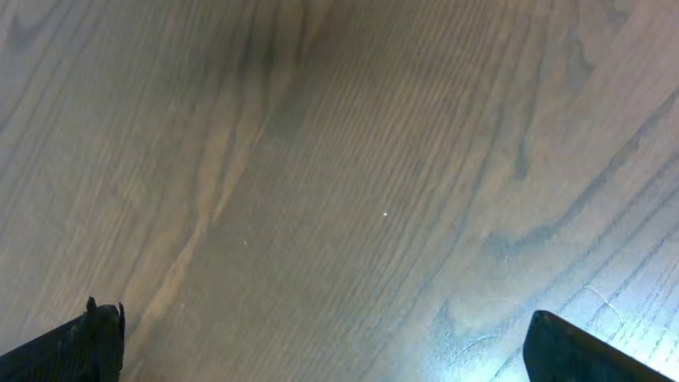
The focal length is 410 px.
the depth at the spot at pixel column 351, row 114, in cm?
30.0 centimeters
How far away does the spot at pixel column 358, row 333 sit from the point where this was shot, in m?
0.302 meters
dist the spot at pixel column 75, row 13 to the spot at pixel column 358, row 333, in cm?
37.6 centimeters
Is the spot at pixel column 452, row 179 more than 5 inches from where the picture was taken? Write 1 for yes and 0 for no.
1
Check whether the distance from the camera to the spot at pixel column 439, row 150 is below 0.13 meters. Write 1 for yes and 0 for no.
0
